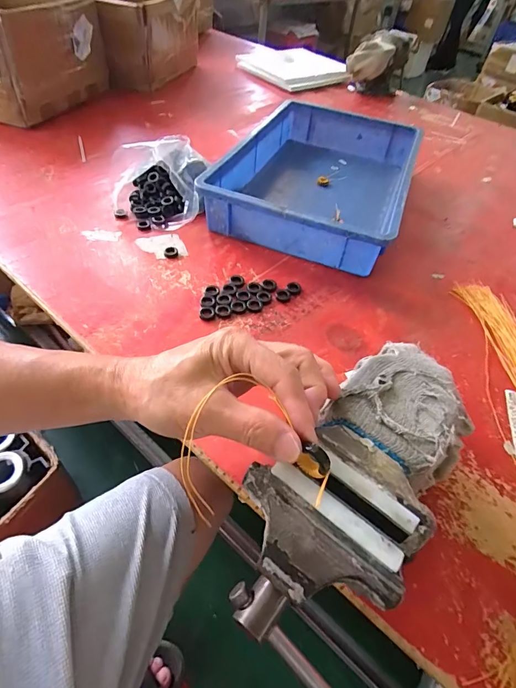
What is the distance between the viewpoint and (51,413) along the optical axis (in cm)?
25.2

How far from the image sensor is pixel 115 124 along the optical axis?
2.777ft

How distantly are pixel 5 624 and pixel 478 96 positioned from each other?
9.676ft

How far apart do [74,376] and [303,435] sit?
0.484ft

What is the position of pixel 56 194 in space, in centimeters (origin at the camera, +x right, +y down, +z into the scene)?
(-34.1, -25.2, 64.2)

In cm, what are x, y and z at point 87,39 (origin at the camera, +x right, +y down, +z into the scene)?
(-38.1, -68.0, 85.0)

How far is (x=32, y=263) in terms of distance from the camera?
0.516 meters

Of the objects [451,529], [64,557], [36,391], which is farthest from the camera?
[64,557]

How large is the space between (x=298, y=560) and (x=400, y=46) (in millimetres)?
1344

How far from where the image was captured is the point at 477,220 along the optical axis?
2.297 ft

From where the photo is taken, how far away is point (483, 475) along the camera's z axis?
0.371 meters

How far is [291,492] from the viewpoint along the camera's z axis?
217mm

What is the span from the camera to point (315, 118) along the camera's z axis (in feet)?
2.613

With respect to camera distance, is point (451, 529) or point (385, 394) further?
point (451, 529)

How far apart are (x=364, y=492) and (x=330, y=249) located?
385 mm

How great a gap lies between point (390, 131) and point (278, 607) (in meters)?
0.842

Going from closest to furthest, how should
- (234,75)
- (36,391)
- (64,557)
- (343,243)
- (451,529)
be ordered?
(36,391), (451,529), (64,557), (343,243), (234,75)

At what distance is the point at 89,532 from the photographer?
0.414m

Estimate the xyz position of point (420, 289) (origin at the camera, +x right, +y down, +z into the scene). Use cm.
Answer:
(23.6, -7.9, 55.4)

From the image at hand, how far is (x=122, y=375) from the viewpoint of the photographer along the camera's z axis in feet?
0.781

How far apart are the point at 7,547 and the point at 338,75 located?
51.70 inches

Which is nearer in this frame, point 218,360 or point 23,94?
point 218,360

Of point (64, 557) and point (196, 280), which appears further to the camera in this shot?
point (196, 280)
